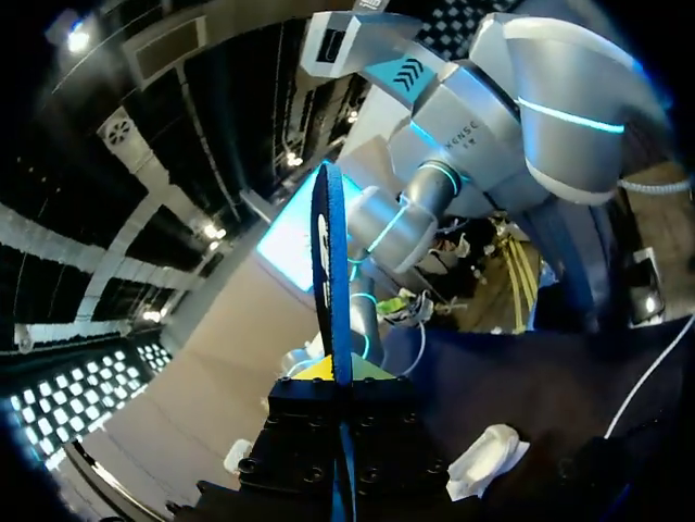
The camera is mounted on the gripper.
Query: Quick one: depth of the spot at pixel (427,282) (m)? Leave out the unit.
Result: 2.22
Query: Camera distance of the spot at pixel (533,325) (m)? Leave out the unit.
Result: 0.82
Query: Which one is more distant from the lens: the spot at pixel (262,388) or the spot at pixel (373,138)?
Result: spot at pixel (373,138)
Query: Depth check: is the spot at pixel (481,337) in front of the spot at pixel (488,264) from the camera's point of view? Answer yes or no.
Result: Yes.
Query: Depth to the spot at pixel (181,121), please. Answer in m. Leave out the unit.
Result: 2.58
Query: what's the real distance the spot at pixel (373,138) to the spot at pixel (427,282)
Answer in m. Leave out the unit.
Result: 1.96
